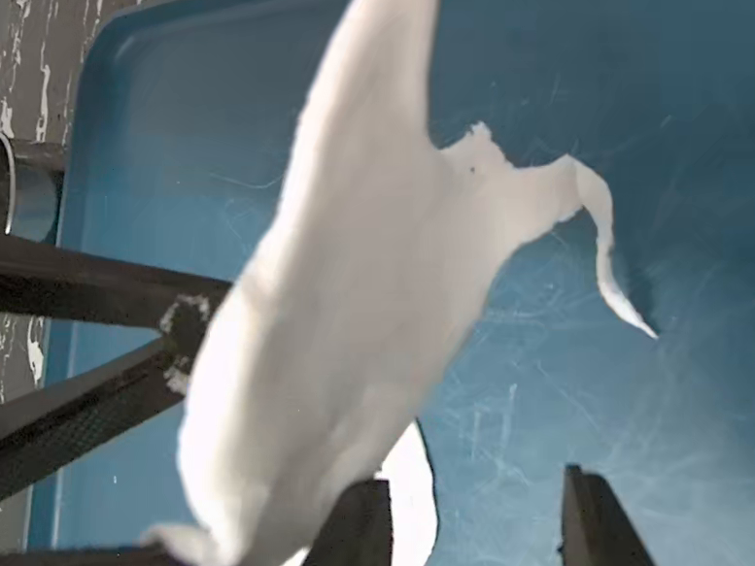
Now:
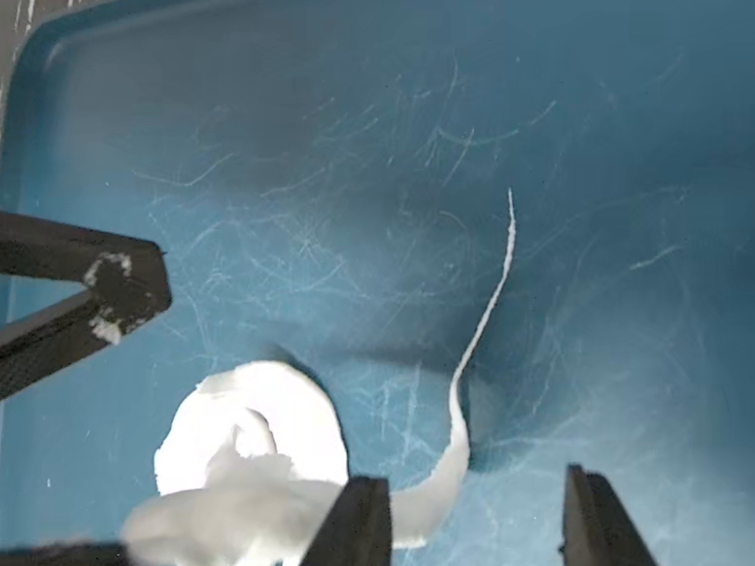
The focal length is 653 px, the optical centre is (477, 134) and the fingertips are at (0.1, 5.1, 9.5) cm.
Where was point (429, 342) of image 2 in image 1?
[526, 365]
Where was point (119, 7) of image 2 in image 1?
[190, 4]
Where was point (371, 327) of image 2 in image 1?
[461, 346]
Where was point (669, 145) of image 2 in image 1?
out of view
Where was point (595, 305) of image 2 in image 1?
[716, 337]
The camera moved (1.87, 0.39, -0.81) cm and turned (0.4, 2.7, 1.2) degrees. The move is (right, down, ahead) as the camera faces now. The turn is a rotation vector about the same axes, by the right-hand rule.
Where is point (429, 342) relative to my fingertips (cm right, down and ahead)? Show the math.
Same point in image 1: (526, 365)
Lens distortion: small
Without the rotation = (526, 365) rotated by (-0.4, -2.7, -1.2) degrees = (500, 369)
Parallax in x = 500 - 429 = 71 px
Pixels from centre = 500 - 477 = 23 px
Depth = (focal length * move right - pixels from centre * move ahead) / parallax = (653 * 1.87 - 23 * (-0.81)) / 71 = (1221.11 - (-18.63)) / 71 = 1239.74 / 71 = 17.5 cm
Right of the camera ~ -1.3 cm
Down from the camera ~ 5.2 cm
Offset = (right, down, depth) - fingertips = (-1.3, 5.2, 17.5) - (0.1, 5.1, 9.5) = (-1.4, 0.1, 8.0) cm
Between the fingers? no
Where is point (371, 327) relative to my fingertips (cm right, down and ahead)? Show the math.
Same point in image 1: (461, 346)
Lens distortion: small
Without the rotation = (461, 346) rotated by (-0.4, -2.7, -1.2) degrees = (435, 352)
Parallax in x = 435 - 371 = 64 px
Pixels from centre = 435 - 477 = -42 px
Depth = (focal length * move right - pixels from centre * move ahead) / parallax = (653 * 1.87 - (-42) * (-0.81)) / 64 = (1221.11 - 34.02) / 64 = 1187.09 / 64 = 18.5 cm
Right of the camera ~ -3.0 cm
Down from the camera ~ 5.1 cm
Offset = (right, down, depth) - fingertips = (-3.0, 5.1, 18.5) - (0.1, 5.1, 9.5) = (-3.1, 0.0, 9.0) cm
Between the fingers? no
